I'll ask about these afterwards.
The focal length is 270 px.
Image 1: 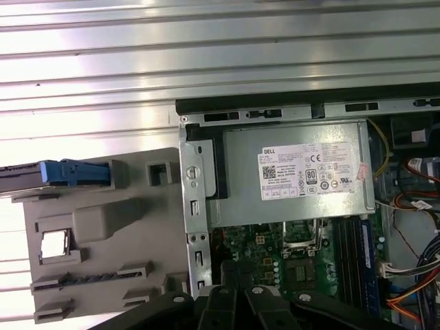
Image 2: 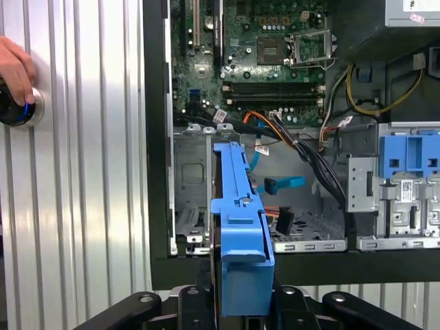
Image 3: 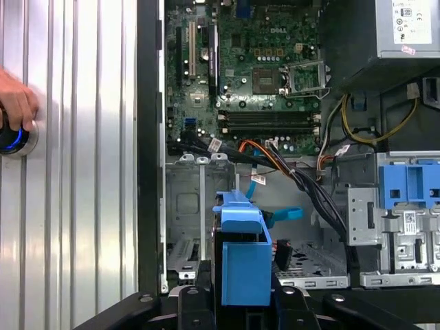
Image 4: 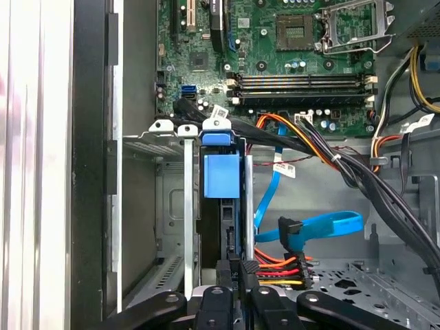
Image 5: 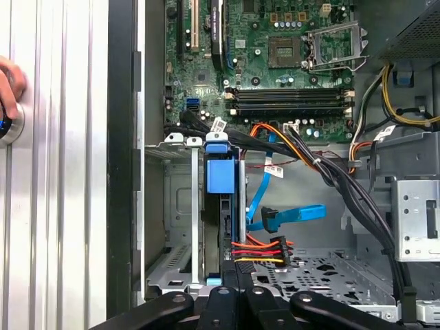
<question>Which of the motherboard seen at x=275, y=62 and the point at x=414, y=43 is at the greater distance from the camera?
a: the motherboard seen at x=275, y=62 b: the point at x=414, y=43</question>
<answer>a</answer>
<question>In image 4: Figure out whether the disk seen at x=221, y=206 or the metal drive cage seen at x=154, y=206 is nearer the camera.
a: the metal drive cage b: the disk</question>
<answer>b</answer>
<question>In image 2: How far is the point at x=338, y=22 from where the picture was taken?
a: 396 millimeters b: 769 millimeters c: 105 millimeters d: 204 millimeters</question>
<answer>a</answer>
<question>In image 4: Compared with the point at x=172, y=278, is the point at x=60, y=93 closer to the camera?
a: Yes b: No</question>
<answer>b</answer>
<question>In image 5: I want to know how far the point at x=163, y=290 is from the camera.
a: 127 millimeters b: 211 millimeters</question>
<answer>b</answer>
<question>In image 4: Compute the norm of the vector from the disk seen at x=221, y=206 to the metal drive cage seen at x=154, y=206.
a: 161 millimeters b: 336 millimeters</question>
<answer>a</answer>
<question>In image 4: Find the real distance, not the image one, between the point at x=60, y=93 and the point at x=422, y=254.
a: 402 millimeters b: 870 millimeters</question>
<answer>a</answer>
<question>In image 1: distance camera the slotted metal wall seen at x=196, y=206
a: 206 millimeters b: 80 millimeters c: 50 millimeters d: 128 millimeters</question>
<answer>a</answer>
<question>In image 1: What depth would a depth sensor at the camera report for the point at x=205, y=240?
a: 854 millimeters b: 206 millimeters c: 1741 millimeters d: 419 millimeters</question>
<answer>b</answer>
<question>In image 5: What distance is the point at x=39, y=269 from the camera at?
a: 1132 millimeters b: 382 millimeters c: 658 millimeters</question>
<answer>b</answer>
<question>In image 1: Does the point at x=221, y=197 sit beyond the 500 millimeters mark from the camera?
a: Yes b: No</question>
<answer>b</answer>
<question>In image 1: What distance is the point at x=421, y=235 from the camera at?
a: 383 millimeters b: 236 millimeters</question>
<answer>a</answer>
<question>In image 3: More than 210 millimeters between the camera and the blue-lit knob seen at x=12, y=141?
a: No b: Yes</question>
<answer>b</answer>
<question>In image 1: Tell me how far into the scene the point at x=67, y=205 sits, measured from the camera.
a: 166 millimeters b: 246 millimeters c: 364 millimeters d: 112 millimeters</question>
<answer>c</answer>
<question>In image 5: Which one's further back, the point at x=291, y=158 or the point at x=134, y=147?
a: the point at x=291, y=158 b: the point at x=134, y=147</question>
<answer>a</answer>
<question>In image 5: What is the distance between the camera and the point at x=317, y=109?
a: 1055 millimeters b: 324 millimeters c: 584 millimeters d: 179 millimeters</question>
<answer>b</answer>
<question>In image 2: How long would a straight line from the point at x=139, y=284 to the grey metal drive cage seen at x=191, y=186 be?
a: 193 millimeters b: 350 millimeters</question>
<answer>a</answer>
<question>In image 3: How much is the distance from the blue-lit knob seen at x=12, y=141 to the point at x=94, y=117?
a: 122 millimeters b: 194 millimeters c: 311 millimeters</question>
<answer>a</answer>
